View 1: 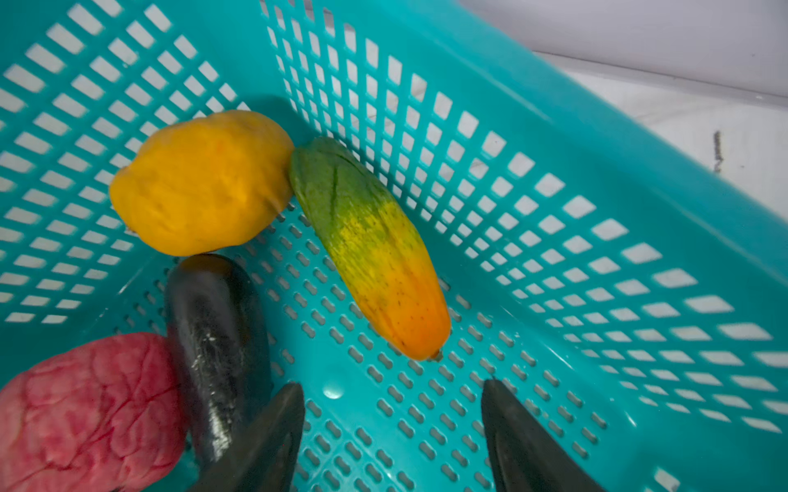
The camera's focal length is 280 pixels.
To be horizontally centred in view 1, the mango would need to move right.
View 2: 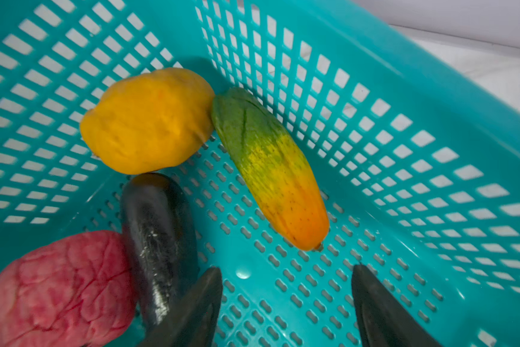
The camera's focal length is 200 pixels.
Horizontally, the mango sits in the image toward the left.
